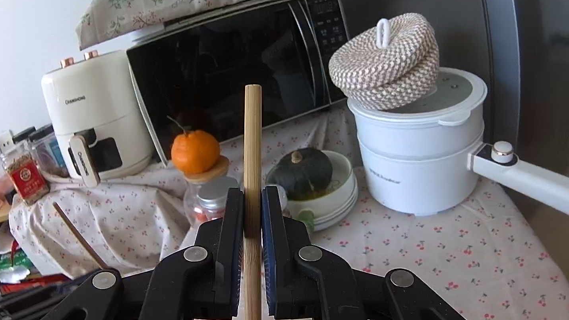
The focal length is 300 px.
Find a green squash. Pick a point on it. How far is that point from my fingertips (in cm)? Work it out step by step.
Where the fingertips would meet: pixel (255, 197), depth ≈ 12.9 cm
Green squash: pixel (305, 172), depth ≈ 45.8 cm
Forward = object depth - fingertip depth = 45.8 - 12.9 = 32.9 cm
Right of the fingertips ≈ 8.3 cm
Down from the fingertips ≈ 5.3 cm
Straight-line distance = √(forward² + right² + down²) = √(32.9² + 8.3² + 5.3²) = 34.3 cm
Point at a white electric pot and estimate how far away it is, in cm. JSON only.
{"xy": [424, 151], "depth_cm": 34.9}
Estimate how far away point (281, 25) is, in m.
0.573
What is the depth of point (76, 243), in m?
0.577
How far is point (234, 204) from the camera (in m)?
0.108
